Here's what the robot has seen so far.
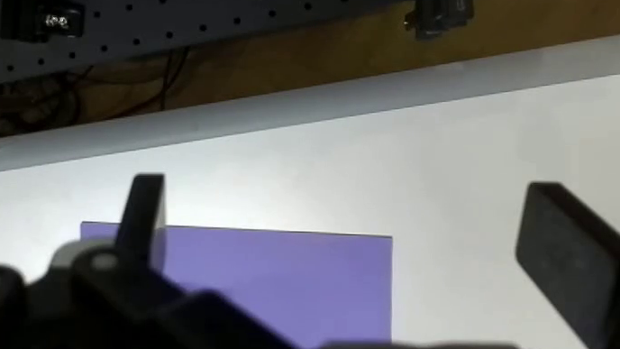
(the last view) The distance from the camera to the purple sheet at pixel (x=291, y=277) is 688 mm.
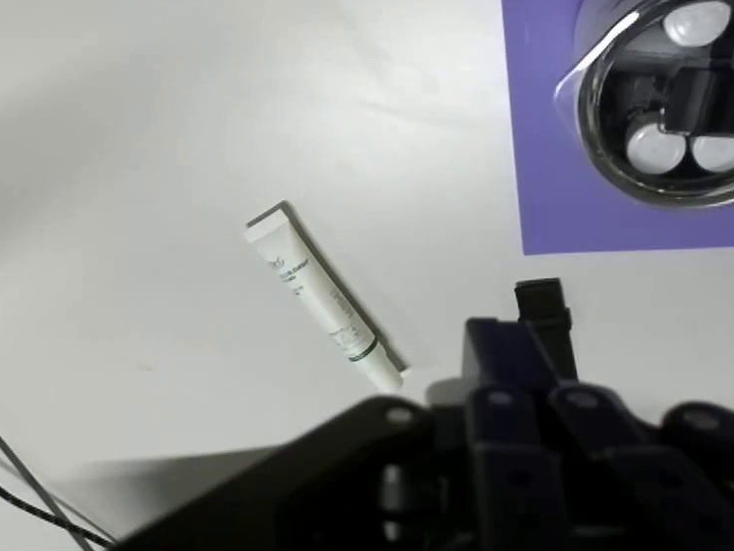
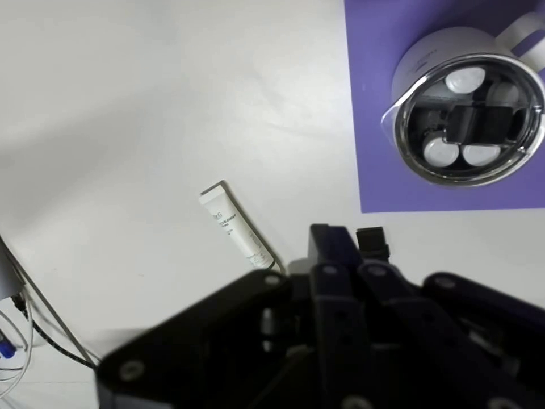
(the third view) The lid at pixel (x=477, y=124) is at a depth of 258 mm.
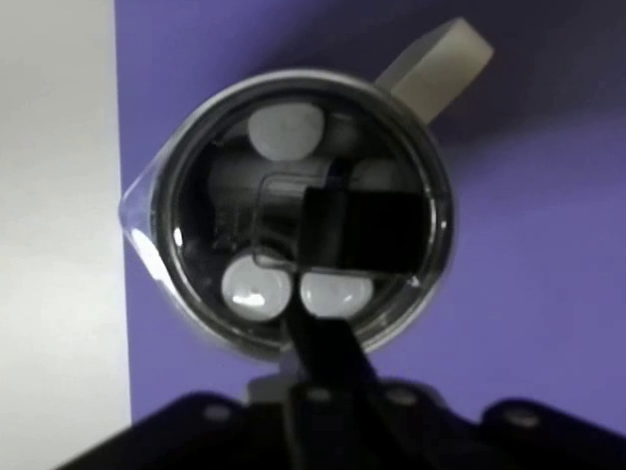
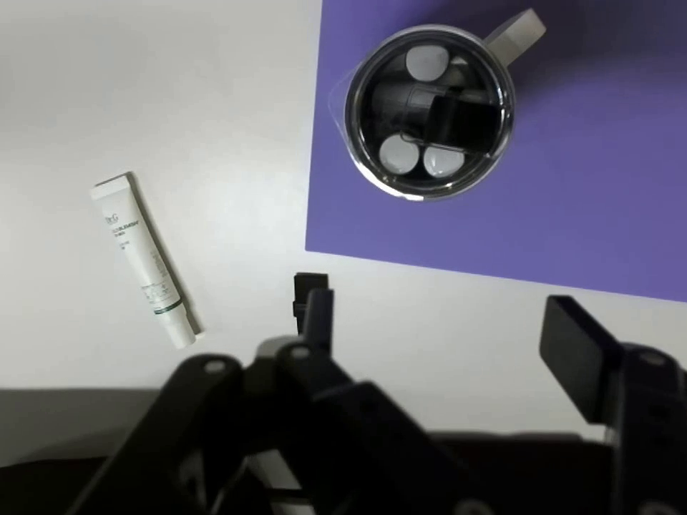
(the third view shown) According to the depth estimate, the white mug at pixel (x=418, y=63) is 271 mm from the camera.
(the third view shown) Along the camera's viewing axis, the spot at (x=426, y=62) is 263 mm out.
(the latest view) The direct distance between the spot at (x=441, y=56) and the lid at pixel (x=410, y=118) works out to 32 mm.
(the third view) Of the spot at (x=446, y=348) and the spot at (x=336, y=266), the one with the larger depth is the spot at (x=336, y=266).
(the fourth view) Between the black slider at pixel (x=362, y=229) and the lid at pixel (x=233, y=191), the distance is 38 mm.
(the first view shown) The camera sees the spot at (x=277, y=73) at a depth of 1158 mm.
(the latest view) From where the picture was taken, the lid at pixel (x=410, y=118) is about 270 mm away.
